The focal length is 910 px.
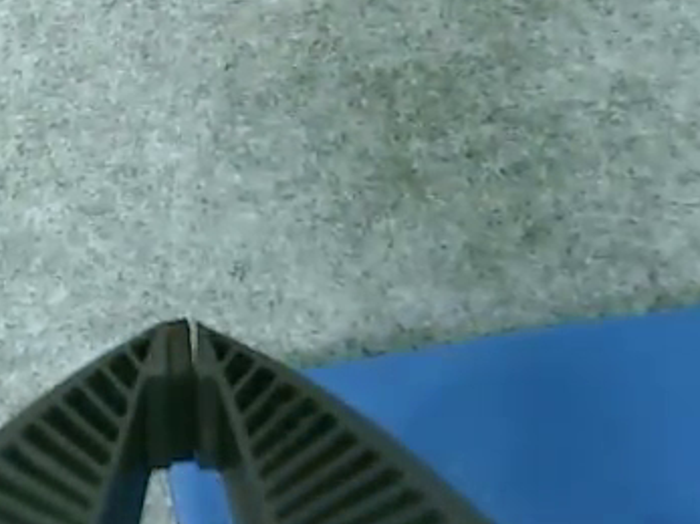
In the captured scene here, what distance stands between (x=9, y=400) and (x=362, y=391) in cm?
8.6

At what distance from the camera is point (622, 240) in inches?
8.85

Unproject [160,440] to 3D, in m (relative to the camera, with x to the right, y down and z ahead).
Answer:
(-0.025, 0.023, 0.120)

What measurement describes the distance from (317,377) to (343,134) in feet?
0.197

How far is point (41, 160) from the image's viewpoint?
0.731 feet

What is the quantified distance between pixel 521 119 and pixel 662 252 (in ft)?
0.147

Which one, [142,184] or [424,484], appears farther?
[142,184]

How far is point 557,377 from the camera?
0.719 ft

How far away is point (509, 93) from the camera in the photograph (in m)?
0.227

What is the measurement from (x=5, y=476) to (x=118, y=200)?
0.135 m

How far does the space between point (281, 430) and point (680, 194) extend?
15.0 cm

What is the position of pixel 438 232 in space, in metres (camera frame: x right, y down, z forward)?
(0.021, -0.007, 0.224)

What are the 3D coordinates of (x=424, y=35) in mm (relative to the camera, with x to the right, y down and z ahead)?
(19, -57, 227)

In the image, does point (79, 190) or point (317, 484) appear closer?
point (317, 484)

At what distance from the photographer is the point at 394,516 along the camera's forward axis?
94mm

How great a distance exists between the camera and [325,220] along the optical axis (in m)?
0.223

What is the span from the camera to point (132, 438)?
10.9 centimetres

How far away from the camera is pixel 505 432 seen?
0.713 feet

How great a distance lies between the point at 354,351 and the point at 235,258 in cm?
3.6

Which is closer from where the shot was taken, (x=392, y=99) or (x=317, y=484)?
(x=317, y=484)

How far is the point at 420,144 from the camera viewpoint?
0.225 m
